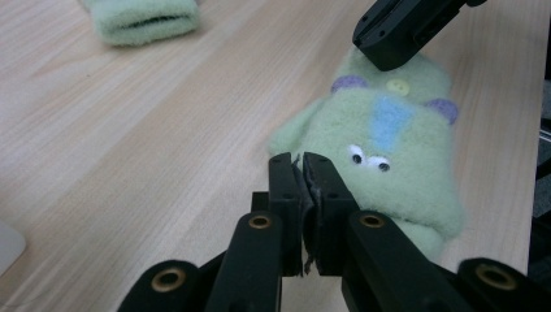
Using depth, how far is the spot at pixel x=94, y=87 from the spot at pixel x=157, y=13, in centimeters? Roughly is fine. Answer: 6 centimeters
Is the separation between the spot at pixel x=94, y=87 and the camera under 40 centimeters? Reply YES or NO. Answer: YES
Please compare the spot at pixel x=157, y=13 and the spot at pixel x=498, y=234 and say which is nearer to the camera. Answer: The spot at pixel x=498, y=234
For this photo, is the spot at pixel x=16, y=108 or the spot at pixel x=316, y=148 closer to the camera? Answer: The spot at pixel x=316, y=148
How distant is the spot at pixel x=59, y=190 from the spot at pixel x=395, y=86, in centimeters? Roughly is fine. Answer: 17 centimeters
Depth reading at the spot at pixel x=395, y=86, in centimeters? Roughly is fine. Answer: 14 centimeters
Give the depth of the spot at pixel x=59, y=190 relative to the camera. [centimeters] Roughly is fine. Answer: 12 centimeters
